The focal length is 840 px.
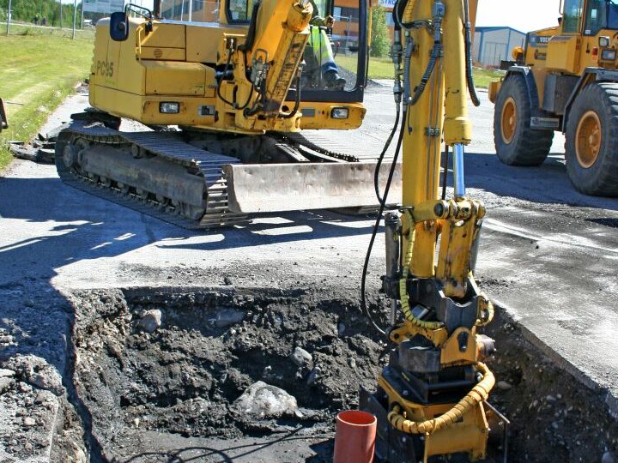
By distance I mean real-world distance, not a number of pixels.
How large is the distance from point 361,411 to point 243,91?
194 inches

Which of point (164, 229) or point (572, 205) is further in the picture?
point (572, 205)

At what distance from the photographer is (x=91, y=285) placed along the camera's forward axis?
21.6 ft

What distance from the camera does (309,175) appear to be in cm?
908

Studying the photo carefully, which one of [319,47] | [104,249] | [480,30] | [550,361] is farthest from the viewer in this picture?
[480,30]

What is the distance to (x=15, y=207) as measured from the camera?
9.28 metres

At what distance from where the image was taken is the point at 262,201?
8.65m

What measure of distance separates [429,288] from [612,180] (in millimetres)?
6909

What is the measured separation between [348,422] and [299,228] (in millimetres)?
4411

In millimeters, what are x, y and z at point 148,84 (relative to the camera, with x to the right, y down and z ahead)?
(-1744, -1604, 9184)

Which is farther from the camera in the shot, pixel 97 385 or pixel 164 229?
pixel 164 229

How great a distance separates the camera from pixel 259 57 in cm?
885

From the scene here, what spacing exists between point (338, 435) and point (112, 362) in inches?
81.9

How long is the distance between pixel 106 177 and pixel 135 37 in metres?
1.95

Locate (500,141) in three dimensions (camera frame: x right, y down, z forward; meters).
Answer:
(3.30, -1.54, 14.47)

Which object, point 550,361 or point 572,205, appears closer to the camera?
point 550,361

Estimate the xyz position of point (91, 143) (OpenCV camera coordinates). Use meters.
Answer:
(-2.79, -1.13, 10.79)

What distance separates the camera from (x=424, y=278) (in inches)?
199

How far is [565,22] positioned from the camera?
12.8m

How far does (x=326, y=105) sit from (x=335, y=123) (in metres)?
0.25

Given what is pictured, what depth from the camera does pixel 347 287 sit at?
693cm

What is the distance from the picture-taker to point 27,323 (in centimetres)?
576

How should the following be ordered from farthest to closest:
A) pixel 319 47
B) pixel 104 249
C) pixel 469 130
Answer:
pixel 319 47, pixel 104 249, pixel 469 130
